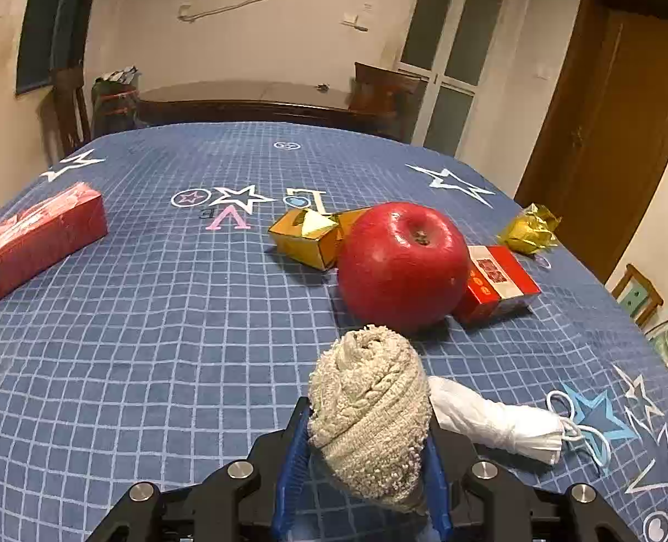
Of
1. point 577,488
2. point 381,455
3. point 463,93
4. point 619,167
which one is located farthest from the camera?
point 463,93

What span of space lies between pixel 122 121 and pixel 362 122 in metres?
1.58

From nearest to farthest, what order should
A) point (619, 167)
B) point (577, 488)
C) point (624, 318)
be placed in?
1. point (577, 488)
2. point (624, 318)
3. point (619, 167)

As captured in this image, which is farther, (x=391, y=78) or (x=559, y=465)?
(x=391, y=78)

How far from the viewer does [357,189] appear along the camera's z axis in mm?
374

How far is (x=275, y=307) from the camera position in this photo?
190mm

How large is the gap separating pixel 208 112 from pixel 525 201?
1.95m

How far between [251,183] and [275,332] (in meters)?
0.21

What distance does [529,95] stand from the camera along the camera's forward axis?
1.85 metres

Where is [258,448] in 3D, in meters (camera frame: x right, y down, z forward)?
(-0.022, 0.048, 0.081)

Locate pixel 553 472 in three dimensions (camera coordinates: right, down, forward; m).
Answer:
(0.110, 0.098, 0.119)

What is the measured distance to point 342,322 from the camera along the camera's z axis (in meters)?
0.19

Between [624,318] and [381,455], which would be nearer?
[381,455]

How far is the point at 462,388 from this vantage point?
0.13 metres

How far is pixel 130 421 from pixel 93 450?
0.02 meters

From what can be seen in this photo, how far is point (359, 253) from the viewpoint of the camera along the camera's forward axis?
17.6cm

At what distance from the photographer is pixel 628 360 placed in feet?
0.66

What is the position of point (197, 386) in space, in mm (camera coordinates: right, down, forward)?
(-63, 50, 138)

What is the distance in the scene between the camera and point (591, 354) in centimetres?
19.9

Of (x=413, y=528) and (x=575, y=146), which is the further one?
(x=575, y=146)

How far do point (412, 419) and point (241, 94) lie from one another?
86.99 inches

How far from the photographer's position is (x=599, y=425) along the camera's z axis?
0.462 ft

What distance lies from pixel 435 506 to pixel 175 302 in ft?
0.55
